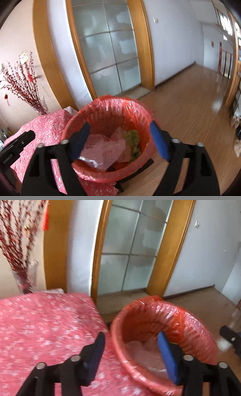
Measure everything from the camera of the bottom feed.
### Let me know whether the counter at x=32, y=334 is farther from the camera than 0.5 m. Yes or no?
no

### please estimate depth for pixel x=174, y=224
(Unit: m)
1.187 m

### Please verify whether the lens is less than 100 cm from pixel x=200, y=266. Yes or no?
no

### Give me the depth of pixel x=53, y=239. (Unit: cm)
61.6 cm

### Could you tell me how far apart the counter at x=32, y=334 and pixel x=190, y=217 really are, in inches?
63.7 in

